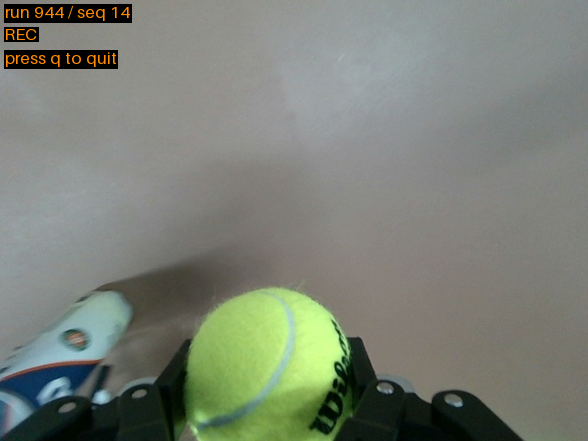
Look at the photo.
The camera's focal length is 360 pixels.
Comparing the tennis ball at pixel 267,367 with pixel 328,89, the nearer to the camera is the tennis ball at pixel 267,367.
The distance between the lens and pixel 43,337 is thirty-six centimetres.
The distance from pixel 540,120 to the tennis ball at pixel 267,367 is fifty centimetres.
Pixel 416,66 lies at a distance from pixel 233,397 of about forty-three centimetres.
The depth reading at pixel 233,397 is twelve centimetres.
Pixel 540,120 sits forty-five centimetres from the camera.
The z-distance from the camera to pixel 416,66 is forty-three centimetres.
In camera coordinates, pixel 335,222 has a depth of forty-eight centimetres.
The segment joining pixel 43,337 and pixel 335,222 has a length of thirty-five centimetres.
